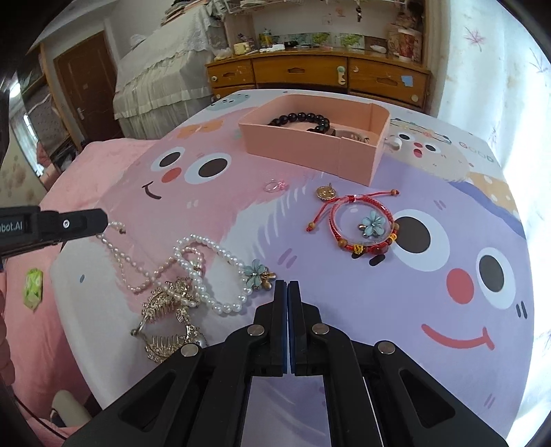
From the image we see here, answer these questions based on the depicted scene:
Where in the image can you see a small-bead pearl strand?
(138, 268)

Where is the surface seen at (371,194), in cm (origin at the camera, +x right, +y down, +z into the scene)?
(8.7, -4.2, 19.8)

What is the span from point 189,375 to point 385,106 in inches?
19.48

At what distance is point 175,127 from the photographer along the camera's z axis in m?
1.30

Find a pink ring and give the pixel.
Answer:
(276, 186)

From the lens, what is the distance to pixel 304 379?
11.4 centimetres

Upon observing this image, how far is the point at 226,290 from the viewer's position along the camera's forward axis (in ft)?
0.52

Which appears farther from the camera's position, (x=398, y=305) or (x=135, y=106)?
(x=135, y=106)

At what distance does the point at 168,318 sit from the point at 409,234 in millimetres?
221

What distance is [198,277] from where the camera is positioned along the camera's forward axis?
16.6 cm

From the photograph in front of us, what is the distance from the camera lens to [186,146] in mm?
318

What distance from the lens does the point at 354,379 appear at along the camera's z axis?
51 millimetres

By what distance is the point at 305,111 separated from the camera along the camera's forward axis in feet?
0.98

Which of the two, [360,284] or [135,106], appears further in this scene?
[135,106]

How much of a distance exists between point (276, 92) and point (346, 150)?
0.38m

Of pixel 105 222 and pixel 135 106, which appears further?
pixel 135 106

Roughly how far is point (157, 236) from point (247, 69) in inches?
43.11

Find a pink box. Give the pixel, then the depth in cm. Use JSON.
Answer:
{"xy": [310, 151], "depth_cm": 21.4}

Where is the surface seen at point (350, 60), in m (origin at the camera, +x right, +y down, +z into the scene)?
(0.271, -0.730, 0.619)

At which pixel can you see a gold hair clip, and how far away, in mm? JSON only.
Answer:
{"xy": [169, 320], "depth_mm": 145}

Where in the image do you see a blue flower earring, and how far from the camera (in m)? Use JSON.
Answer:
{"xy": [257, 272], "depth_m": 0.161}

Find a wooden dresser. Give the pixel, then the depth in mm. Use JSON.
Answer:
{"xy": [310, 74], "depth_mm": 754}

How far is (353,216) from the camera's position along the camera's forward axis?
0.609ft
